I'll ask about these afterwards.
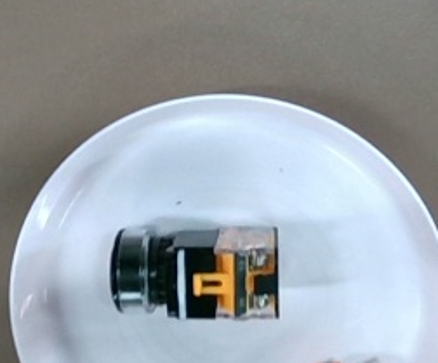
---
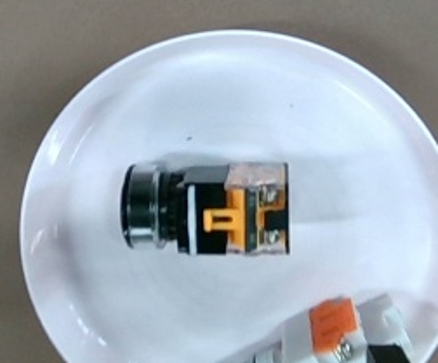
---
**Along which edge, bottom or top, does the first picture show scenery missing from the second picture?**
Top.

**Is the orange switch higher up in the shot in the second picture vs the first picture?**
Yes.

